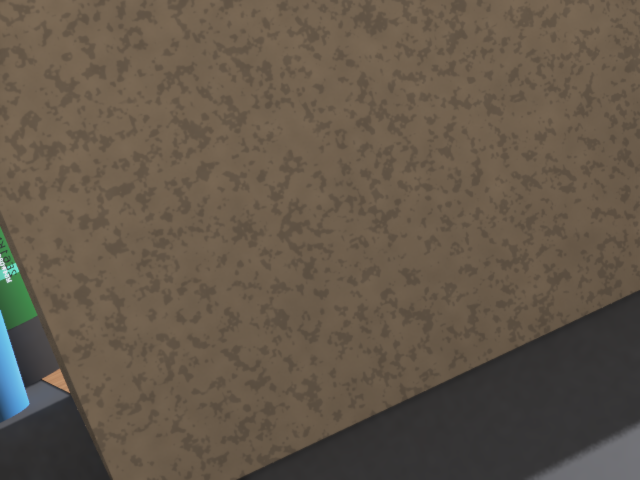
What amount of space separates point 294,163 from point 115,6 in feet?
0.273

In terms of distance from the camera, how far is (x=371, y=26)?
1.381 feet

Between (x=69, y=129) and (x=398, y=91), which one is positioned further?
(x=398, y=91)

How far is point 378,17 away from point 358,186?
0.205 ft

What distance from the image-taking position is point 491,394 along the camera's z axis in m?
0.402

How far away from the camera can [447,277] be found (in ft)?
1.418

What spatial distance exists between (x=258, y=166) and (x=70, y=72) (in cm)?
7.3

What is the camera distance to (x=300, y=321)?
1.366ft

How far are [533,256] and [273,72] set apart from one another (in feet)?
0.404

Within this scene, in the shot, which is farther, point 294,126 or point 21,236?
point 294,126

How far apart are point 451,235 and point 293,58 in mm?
89

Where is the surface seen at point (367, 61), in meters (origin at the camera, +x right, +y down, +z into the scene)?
(0.017, -0.066, 0.421)

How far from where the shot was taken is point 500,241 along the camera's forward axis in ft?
1.437

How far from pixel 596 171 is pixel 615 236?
27 mm

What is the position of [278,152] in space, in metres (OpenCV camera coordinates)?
(-0.015, -0.031, 0.412)

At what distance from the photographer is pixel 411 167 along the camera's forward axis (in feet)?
1.400

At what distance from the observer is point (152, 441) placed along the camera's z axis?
40.2 cm

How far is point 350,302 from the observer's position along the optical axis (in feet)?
1.383

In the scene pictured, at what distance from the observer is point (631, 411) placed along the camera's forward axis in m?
0.339

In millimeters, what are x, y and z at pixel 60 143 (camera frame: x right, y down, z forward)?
(-88, -33, 391)
